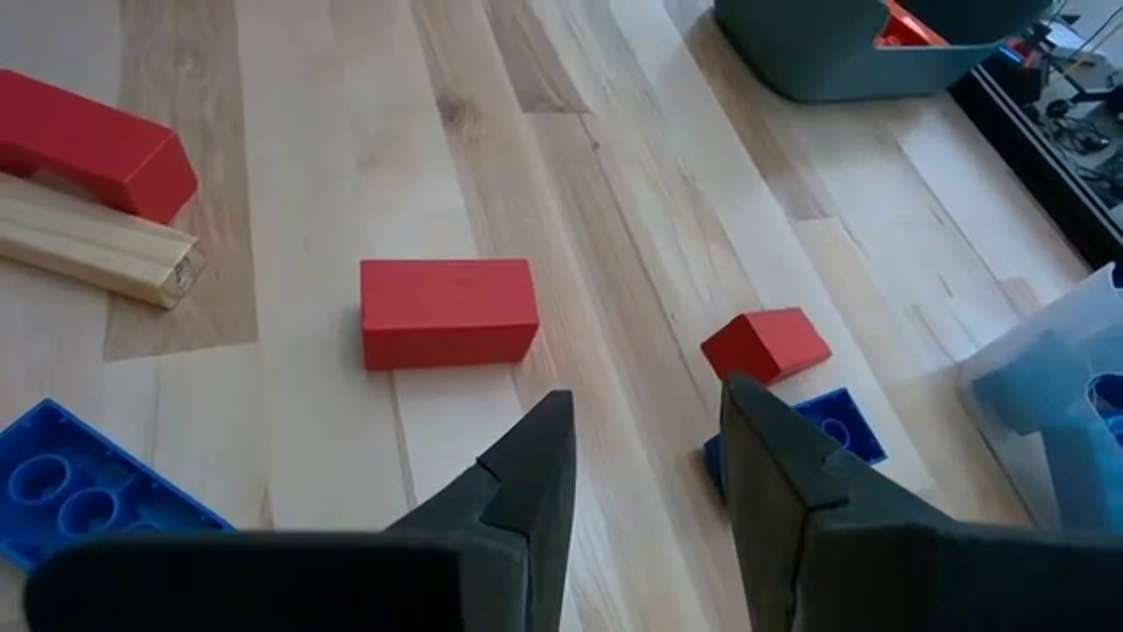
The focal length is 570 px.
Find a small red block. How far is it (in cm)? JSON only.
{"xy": [765, 344], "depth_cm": 23.3}
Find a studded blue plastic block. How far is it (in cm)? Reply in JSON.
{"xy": [832, 411], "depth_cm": 23.0}
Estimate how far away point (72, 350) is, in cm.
18.4
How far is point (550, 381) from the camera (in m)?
0.225
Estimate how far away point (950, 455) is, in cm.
26.1
